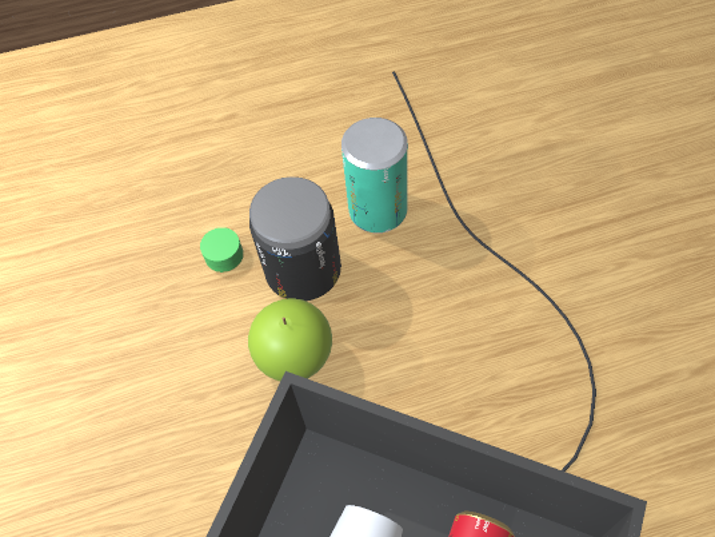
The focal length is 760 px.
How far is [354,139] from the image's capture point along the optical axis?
753mm

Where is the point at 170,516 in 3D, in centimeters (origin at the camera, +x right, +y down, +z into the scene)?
(-17.0, 22.5, 70.2)

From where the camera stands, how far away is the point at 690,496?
68.2cm

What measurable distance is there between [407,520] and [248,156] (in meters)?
0.454

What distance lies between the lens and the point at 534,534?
0.671 m

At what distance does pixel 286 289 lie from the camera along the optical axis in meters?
0.778

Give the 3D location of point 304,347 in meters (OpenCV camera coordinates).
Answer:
(-0.048, 0.073, 0.705)

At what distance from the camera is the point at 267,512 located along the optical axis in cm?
68.9

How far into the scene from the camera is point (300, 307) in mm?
722

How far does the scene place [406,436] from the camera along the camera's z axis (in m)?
0.631

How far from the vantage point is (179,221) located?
864mm
